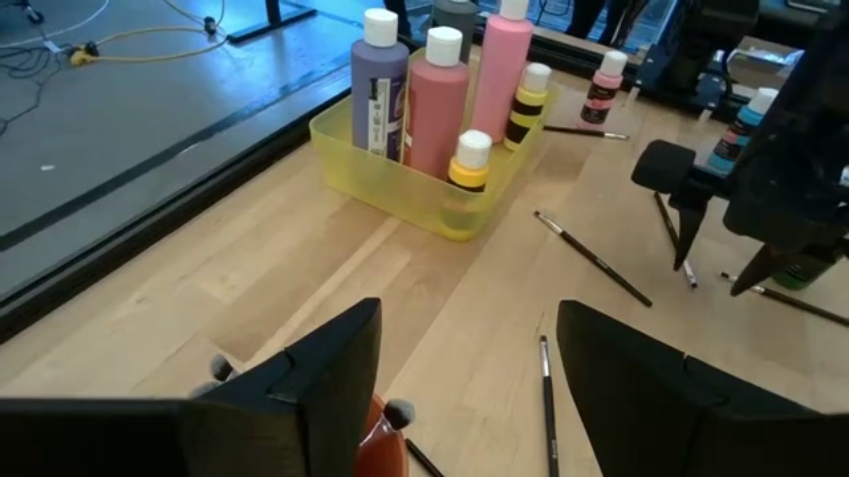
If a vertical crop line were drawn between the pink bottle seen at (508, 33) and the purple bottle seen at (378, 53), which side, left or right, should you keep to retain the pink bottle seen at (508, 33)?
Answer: right
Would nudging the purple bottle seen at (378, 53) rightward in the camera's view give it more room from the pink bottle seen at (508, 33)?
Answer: no
